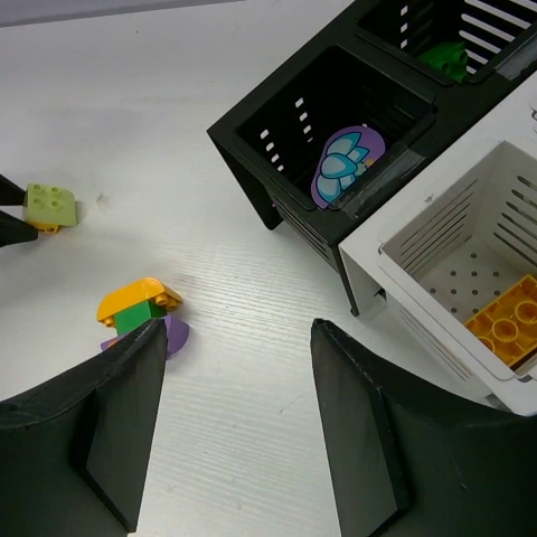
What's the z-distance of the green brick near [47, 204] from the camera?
416 millimeters
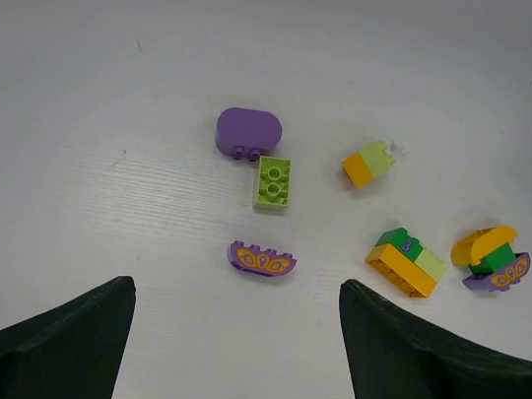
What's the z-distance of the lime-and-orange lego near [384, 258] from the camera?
369 millimeters
